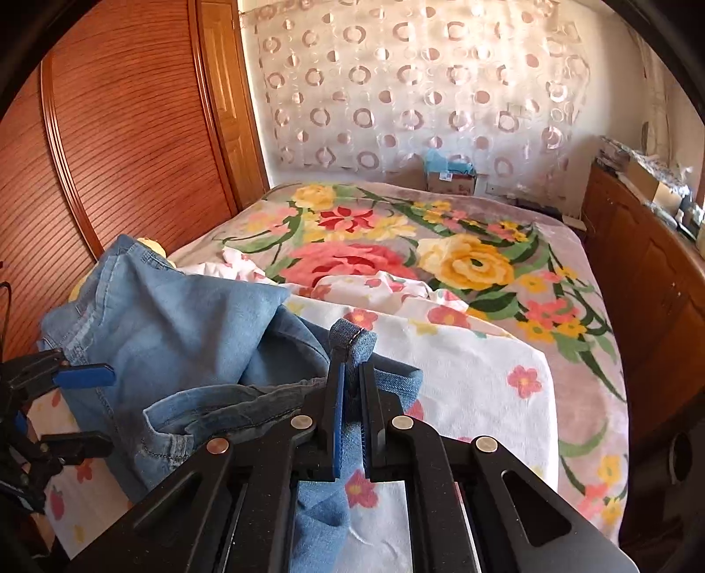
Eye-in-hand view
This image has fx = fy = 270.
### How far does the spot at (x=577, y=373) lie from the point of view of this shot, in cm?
approximately 43.3 cm

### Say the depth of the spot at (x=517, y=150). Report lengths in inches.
approximately 49.2 in

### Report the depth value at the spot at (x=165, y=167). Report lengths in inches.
approximately 30.4 in

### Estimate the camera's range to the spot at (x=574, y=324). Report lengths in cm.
approximately 52.8 cm

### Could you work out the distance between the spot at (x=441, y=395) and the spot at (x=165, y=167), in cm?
approximately 112.6 cm

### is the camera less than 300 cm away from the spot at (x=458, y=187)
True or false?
true

